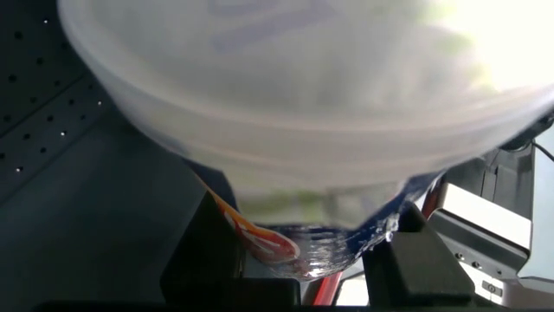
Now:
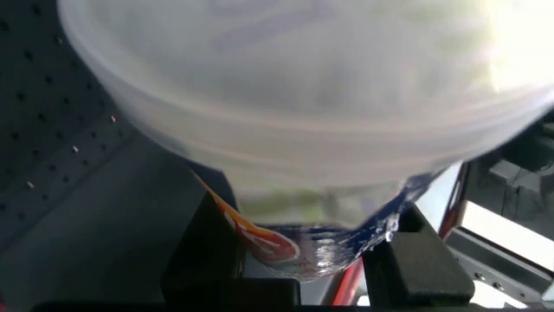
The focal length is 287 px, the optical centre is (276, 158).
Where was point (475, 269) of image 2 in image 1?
[455, 250]
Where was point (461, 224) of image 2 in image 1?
[443, 207]
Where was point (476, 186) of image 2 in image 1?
[457, 168]
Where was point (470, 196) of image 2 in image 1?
[451, 178]
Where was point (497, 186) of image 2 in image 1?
[476, 168]
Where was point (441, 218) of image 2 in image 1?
[423, 201]
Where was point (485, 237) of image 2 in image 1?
[465, 219]
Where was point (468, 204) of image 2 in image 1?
[449, 186]
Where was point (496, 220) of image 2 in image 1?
[476, 201]
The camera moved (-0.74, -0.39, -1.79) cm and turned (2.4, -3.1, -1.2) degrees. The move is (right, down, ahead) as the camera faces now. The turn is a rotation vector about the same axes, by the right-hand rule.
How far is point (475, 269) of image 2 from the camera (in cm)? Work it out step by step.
Same point in image 1: (455, 250)
Lens distortion: small
Corrected for the turn = (455, 250) rotated by (-2.4, 3.1, 1.2) degrees = (478, 271)
Disparity in x = 478 − 475 = 3 px, too small to triangulate
Estimated depth ≈ 44.3 cm
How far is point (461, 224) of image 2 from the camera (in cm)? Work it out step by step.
Same point in image 1: (443, 207)
Lens distortion: small
Corrected for the turn = (443, 207) rotated by (-2.4, 3.1, 1.2) degrees = (465, 225)
Disparity in x = 465 − 461 = 4 px, too small to triangulate
Estimated depth ≈ 45.1 cm
